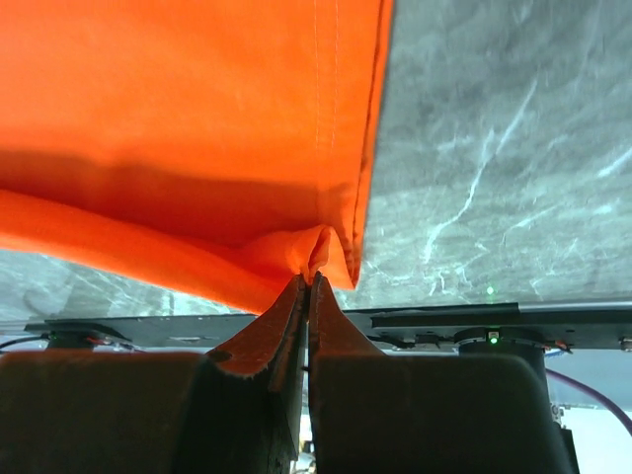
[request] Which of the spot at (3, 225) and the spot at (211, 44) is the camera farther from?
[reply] The spot at (3, 225).
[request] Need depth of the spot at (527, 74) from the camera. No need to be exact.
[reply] ~0.11 metres.
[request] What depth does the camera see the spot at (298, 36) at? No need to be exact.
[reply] ~0.11 metres.
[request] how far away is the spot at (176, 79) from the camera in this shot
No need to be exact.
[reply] ~0.13 metres.
